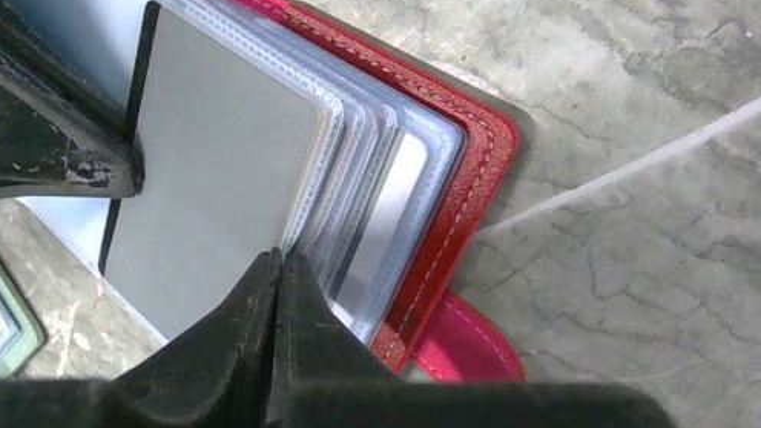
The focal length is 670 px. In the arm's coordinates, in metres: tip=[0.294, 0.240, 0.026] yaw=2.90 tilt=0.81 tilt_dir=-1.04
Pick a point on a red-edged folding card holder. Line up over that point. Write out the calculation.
Red-edged folding card holder: at (487, 155)
Spot straight below the gripper: (321, 242)
Error right in the image ~ 0.039 m
Error up in the image ~ 0.029 m
Image right, in the arm's axes = (cos(yaw), sin(yaw)) = (cos(2.90), sin(2.90)) = (-0.971, 0.239)
Image up, in the arm's axes = (-sin(yaw), cos(yaw)) = (-0.239, -0.971)
Move = error right * image right + error up * image up = 0.039 * (-0.971, 0.239) + 0.029 * (-0.239, -0.971) = (-0.045, -0.019) m
New position = tip + move = (0.294, 0.240) + (-0.045, -0.019) = (0.249, 0.221) m
Distance to move = sqrt((-0.045)**2 + (-0.019)**2) = 0.049 m
Lined up already (within 0.02 m)? 0.049 >= 0.02, so no
